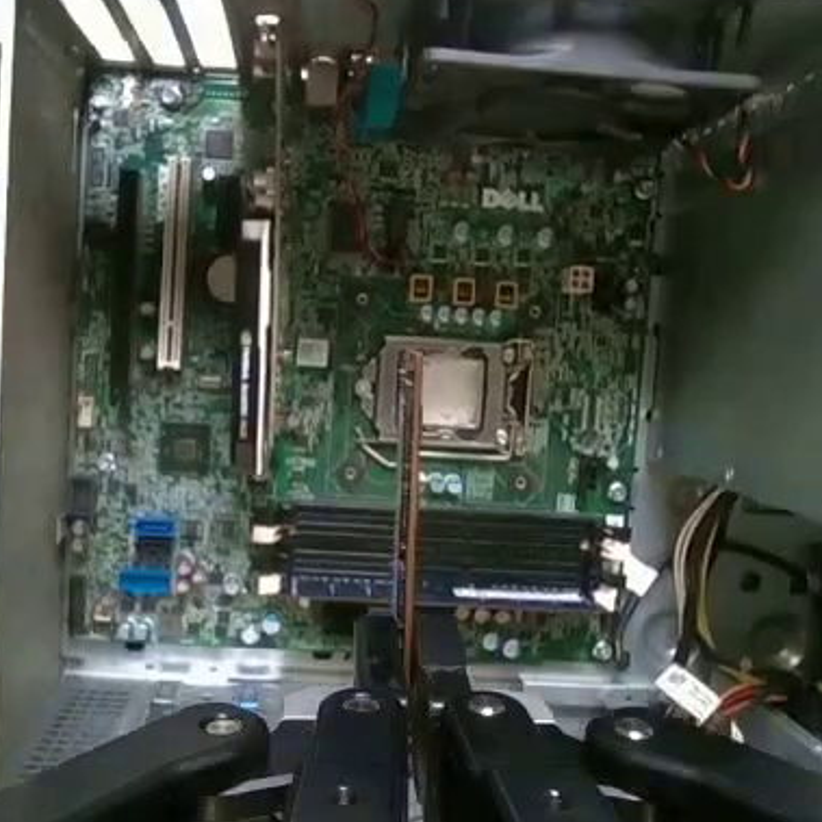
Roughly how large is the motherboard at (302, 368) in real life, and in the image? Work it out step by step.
Physical span ≈ 24.5 cm
Edges: (75, 356), (638, 388)
Span in the image = √((638 − 75)² + (388 − 356)²) = 564 px
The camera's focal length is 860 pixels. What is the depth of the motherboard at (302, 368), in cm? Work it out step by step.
Distance = focal length × physical span ÷ span in the image = 860 × 24.5 ÷ 564 = 37.4 cm
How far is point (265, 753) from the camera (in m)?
0.110
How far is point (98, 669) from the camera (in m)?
0.385
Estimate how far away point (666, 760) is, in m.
0.102
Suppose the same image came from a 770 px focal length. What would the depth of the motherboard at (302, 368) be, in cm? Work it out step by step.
Distance = focal length × physical span ÷ span in the image = 770 × 24.5 ÷ 564 = 33.4 cm
